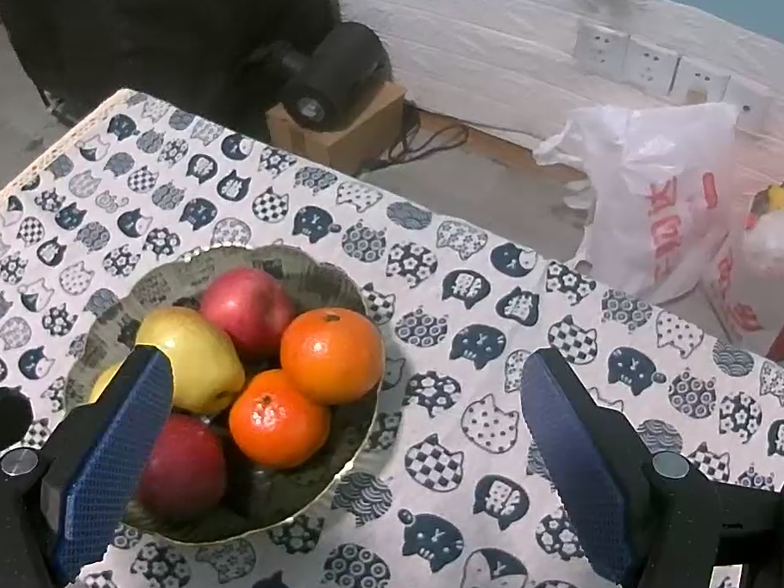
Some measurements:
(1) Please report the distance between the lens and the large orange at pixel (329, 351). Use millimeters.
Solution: around 303 millimeters
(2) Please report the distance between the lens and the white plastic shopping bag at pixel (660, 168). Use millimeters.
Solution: around 654 millimeters
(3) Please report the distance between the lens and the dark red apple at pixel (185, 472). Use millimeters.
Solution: around 291 millimeters
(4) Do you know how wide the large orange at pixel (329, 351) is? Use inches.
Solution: around 2.5 inches
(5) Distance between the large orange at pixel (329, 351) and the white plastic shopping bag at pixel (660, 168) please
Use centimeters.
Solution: around 58.9 centimeters
